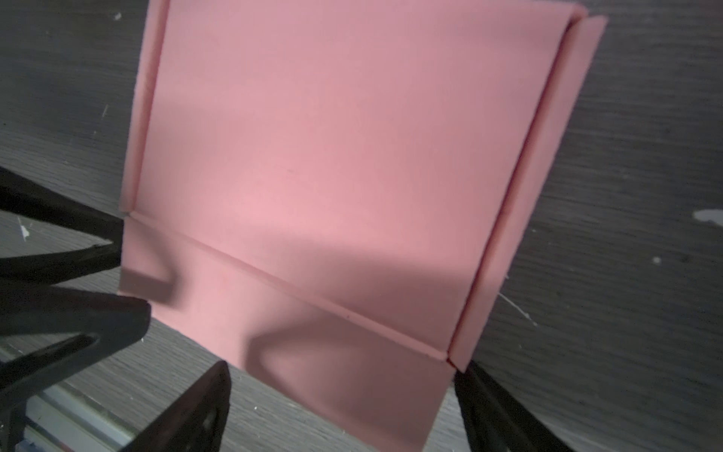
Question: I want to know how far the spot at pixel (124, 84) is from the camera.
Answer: 17 centimeters

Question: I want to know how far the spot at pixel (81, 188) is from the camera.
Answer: 18 centimeters

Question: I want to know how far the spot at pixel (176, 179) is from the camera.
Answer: 11 centimeters

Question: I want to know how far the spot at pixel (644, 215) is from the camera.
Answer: 10 centimeters

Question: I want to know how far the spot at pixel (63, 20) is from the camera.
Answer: 18 centimeters

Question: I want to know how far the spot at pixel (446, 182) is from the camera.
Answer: 8 centimeters

